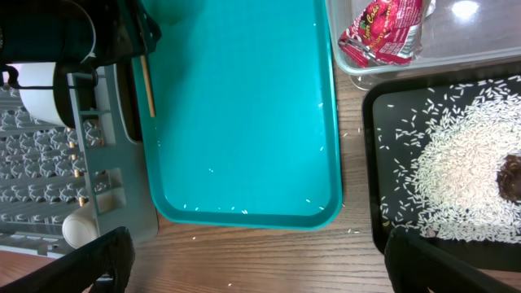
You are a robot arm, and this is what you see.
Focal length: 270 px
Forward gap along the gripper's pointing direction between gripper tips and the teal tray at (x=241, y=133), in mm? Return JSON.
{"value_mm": 271}
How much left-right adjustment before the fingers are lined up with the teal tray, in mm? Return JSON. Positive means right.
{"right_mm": -25}
